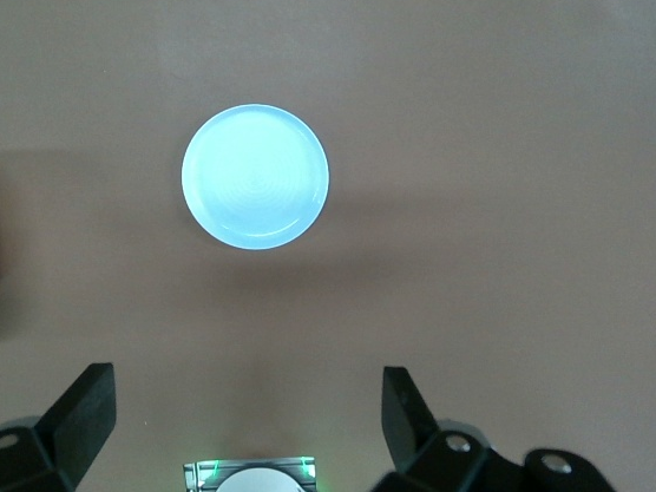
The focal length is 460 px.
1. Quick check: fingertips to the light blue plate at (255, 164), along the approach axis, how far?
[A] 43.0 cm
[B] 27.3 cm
A
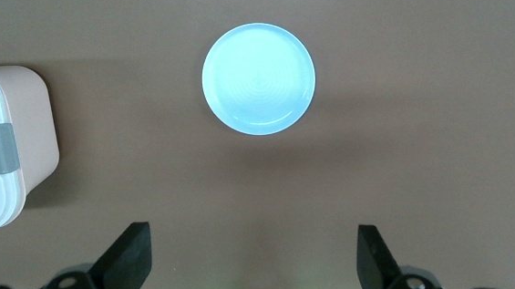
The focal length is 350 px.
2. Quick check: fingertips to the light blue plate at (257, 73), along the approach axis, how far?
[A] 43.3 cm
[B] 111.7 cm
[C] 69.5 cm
A
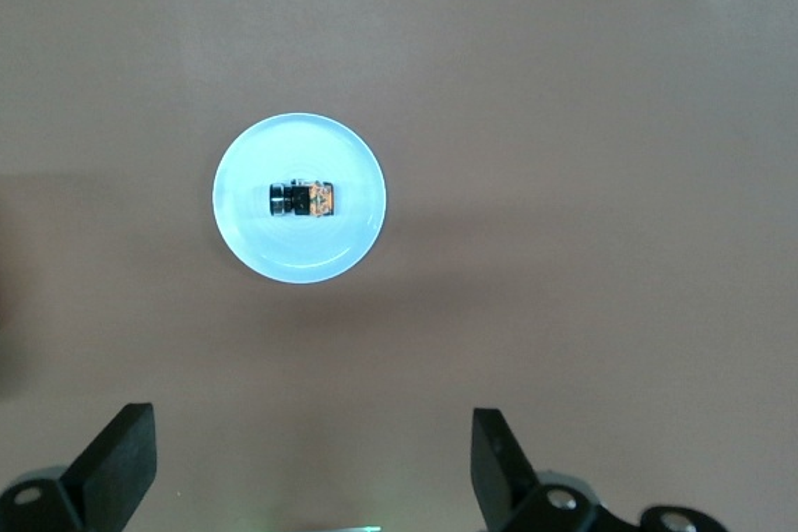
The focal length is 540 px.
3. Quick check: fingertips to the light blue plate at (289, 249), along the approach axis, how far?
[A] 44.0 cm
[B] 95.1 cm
A
